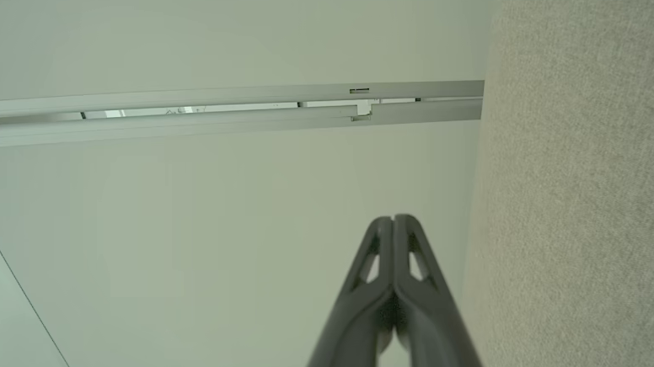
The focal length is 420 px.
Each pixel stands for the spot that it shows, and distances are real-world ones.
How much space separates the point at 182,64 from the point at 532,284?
65.7 cm

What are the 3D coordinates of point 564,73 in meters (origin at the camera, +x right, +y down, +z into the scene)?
(0.142, -0.067, 0.236)

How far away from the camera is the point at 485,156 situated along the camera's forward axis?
39.7cm

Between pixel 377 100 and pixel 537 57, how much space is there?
1.593ft

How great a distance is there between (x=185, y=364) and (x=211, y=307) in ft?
0.623

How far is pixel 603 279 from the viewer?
19.9 centimetres

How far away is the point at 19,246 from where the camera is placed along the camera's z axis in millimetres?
851

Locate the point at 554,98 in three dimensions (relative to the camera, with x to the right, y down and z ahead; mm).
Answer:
(143, -54, 246)

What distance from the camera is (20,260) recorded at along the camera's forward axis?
34.04 inches

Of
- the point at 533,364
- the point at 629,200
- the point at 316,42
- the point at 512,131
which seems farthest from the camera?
the point at 316,42

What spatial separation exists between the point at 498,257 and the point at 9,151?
2.666 ft

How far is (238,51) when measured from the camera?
2.383 feet

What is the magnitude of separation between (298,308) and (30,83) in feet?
2.149

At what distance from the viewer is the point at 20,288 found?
89.6cm

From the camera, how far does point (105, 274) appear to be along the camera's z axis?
883 millimetres

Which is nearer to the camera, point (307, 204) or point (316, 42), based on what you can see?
point (316, 42)

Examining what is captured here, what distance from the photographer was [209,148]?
0.776 m

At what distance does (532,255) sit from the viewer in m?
0.279

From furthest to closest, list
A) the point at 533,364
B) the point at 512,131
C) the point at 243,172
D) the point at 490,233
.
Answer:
the point at 243,172
the point at 490,233
the point at 512,131
the point at 533,364

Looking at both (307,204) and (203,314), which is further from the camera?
(203,314)

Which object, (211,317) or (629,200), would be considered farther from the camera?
(211,317)

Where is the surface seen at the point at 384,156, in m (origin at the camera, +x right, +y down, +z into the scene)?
(0.111, -0.050, 0.790)

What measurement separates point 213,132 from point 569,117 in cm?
63.4
